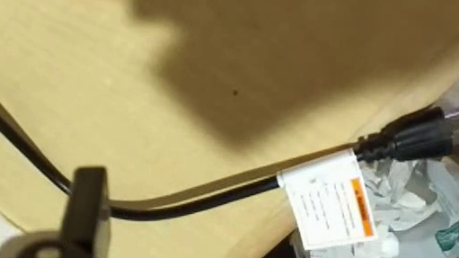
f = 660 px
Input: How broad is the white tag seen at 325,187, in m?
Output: Roughly 0.045 m.
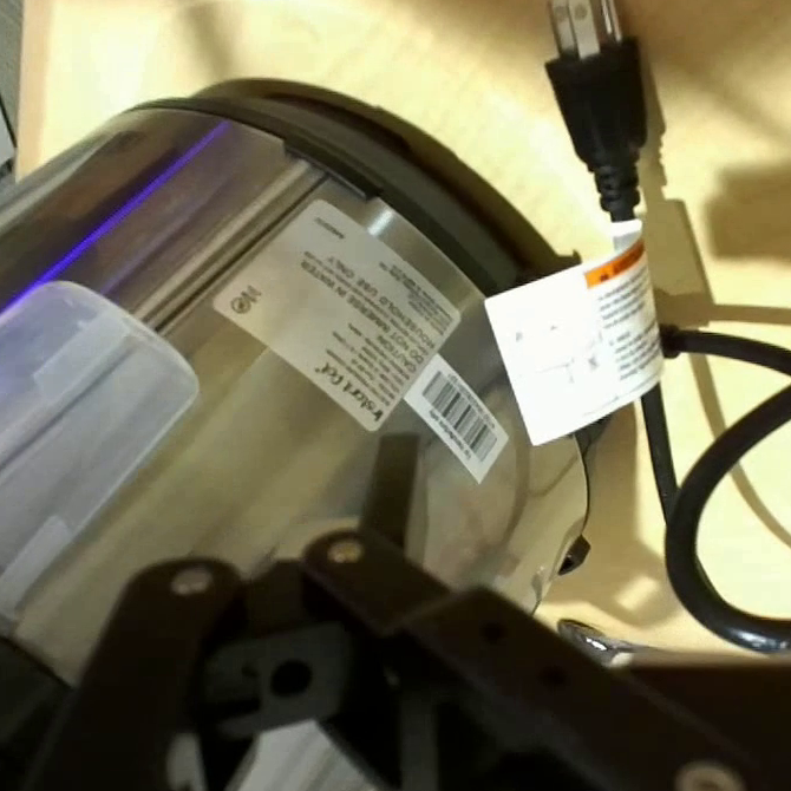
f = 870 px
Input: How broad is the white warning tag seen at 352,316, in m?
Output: Roughly 0.060 m.
